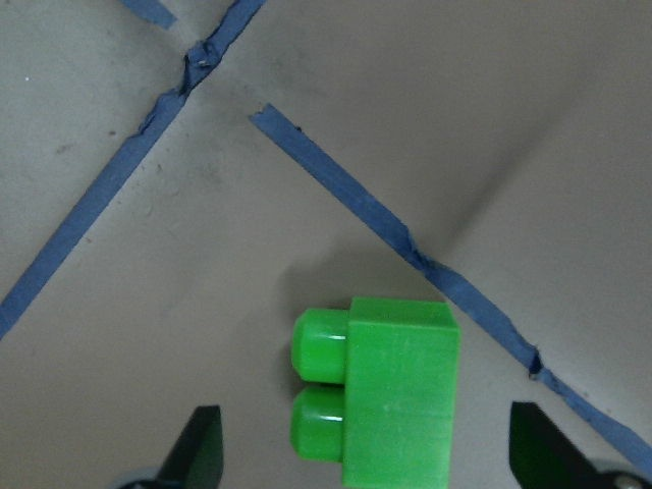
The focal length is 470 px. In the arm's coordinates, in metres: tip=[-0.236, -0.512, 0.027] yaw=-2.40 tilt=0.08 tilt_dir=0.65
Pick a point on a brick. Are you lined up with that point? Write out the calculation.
Brick: pixel (387, 403)
Going straight down, the gripper lands at: (363, 411)
Gap right in the picture ≈ 0.008 m
Gap up in the picture ≈ 0.003 m
Picture right, in the arm's axes = (cos(yaw), sin(yaw)) = (cos(-2.40), sin(-2.40)) = (-0.737, -0.675)
Picture up, in the arm's axes = (-sin(yaw), cos(yaw)) = (0.675, -0.737)
Move = gap right × picture right + gap up × picture up = 0.008 × (-0.737, -0.675) + 0.003 × (0.675, -0.737) = (-0.004, -0.008) m
Goal = tip + move = (-0.236, -0.512) + (-0.004, -0.008) = (-0.240, -0.520) m
Distance to move = √((-0.004)² + (-0.008)²) = 0.009 m
Lined up (within 0.02 m)? 0.009 < 0.02, so yes
